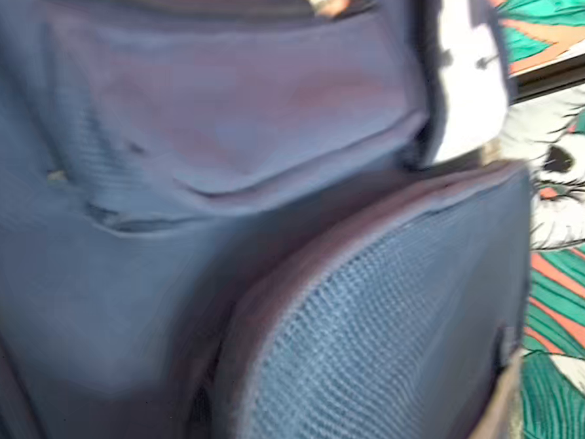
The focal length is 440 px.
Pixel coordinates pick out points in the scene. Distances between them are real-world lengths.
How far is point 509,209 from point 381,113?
0.099 meters

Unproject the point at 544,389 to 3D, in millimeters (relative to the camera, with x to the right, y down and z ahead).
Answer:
(349, 227, 643)

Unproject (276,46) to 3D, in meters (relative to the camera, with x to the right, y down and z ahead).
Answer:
(-0.005, -0.038, 0.108)

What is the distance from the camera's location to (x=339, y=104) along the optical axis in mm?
123

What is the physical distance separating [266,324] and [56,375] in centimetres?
4.1

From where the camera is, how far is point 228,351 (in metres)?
0.088

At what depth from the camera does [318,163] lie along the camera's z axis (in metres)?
0.113

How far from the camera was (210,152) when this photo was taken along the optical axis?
0.087 m

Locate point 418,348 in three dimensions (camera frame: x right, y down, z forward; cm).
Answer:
(3.8, 3.8, 14.0)

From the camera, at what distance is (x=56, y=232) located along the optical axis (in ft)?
0.235

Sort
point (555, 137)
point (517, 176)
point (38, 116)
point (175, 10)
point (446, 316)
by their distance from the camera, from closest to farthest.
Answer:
point (38, 116) → point (175, 10) → point (446, 316) → point (517, 176) → point (555, 137)

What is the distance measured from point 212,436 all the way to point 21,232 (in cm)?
5.3

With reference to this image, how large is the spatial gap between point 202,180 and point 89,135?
2.3cm

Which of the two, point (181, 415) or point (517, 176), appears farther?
point (517, 176)

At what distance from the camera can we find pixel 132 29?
3.08 inches

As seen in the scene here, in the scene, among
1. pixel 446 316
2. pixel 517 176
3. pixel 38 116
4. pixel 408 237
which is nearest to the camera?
pixel 38 116

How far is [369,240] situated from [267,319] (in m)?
0.035

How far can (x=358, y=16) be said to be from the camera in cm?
14.4

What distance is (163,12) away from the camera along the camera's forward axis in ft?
0.277

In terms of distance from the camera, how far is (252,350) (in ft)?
0.283

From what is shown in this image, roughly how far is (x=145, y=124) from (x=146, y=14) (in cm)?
2.0

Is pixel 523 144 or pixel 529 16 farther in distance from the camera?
pixel 523 144

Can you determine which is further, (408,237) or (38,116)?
(408,237)
